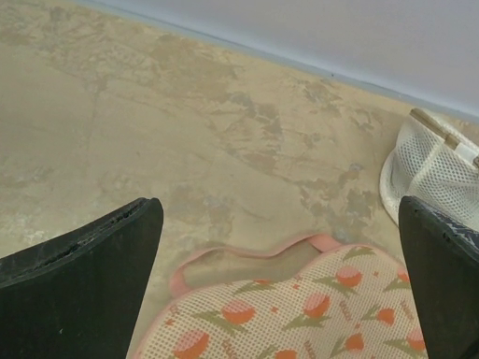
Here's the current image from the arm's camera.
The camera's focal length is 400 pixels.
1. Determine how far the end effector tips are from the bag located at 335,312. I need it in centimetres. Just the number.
28.2
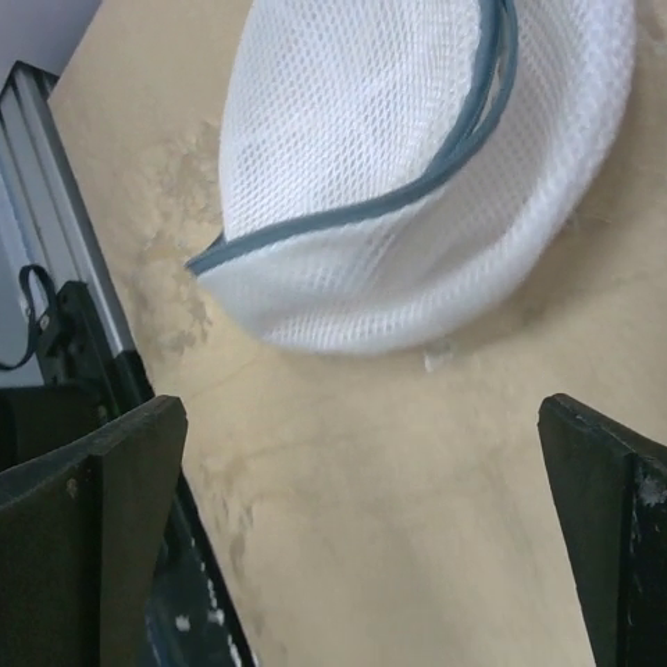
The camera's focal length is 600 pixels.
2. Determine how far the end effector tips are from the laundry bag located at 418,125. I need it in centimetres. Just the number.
9.5
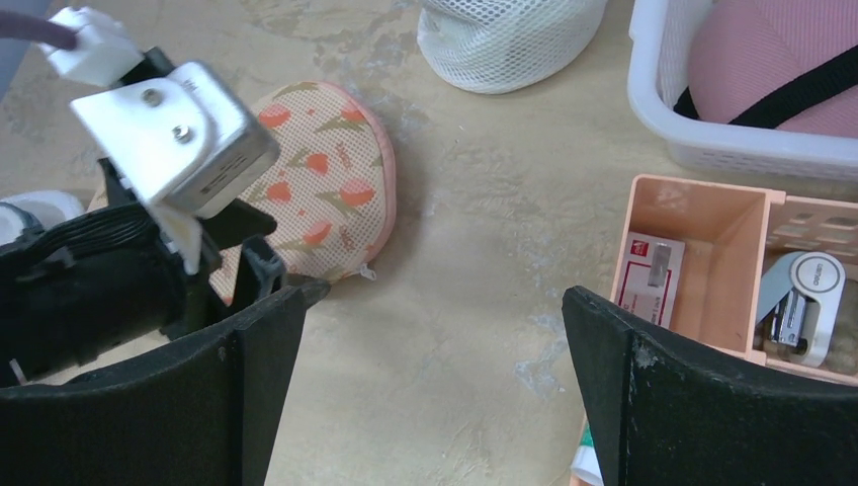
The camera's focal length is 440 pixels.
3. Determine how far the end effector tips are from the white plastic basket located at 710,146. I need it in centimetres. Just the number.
16.6
